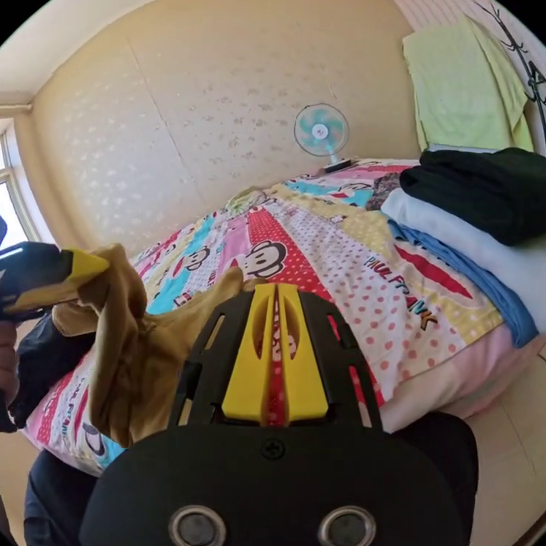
[request] What is the distance between the camera and the spot at [267, 245] (millimeters)? Number only.
[reply] 549
[request] Which sits closer to the camera, the spot at [186, 224] or the spot at [158, 268], in this frame?
[reply] spot at [158, 268]
[request] Between the spot at [158, 268] and the spot at [324, 204], what's the distance (millimeters)? Number only.
[reply] 755
[request] Can you tell if the spot at [131, 241] is closer to the camera than the spot at [193, 287]? Reply YES or NO.
[reply] NO
[request] The spot at [324, 204] or the spot at [370, 340], which one's closer?
[reply] spot at [370, 340]
[request] What's the length of the vector from the spot at [370, 340] to the spot at [186, 224] (millimeters)? Number only.
[reply] 1739
